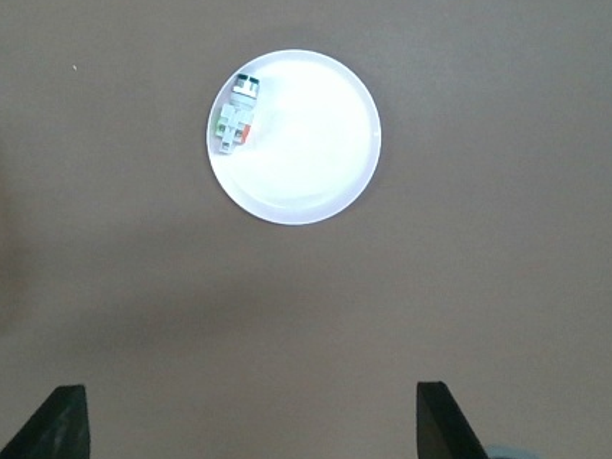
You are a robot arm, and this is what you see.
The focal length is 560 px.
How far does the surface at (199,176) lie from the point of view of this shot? The surface at (199,176) is at a depth of 61.0 cm.
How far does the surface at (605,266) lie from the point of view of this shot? The surface at (605,266) is at a depth of 63.2 cm.
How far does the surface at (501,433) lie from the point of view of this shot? The surface at (501,433) is at a depth of 66.3 cm.
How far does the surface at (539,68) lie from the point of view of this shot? The surface at (539,68) is at a depth of 59.4 cm.
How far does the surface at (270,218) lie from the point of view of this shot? The surface at (270,218) is at a depth of 60.6 cm.
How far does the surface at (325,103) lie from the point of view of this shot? The surface at (325,103) is at a depth of 59.5 cm.
